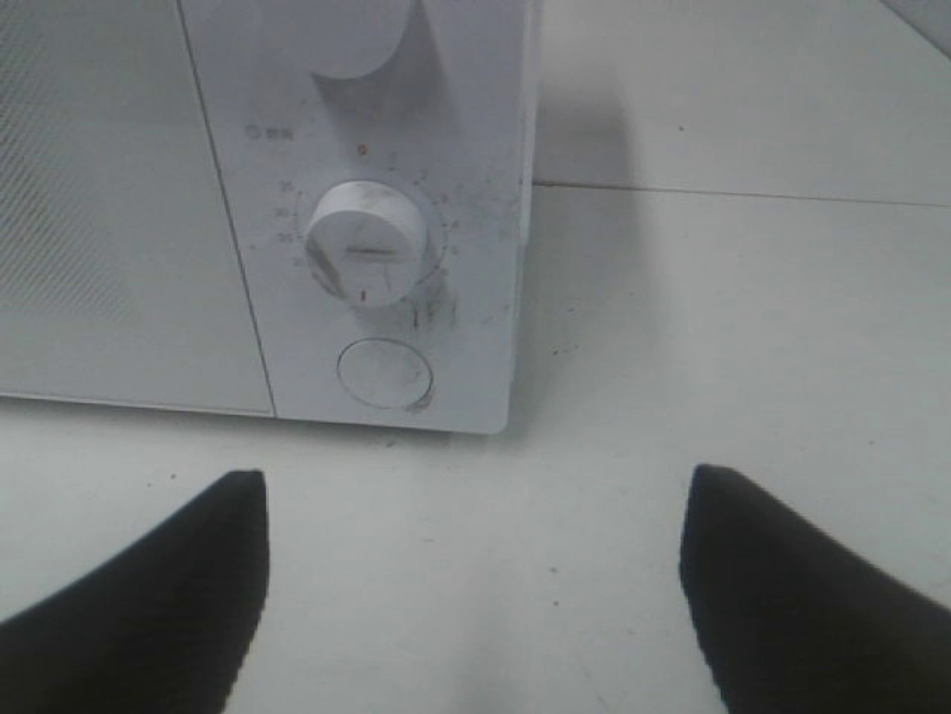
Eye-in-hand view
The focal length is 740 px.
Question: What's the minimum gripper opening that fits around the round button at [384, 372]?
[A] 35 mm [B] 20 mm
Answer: [A]

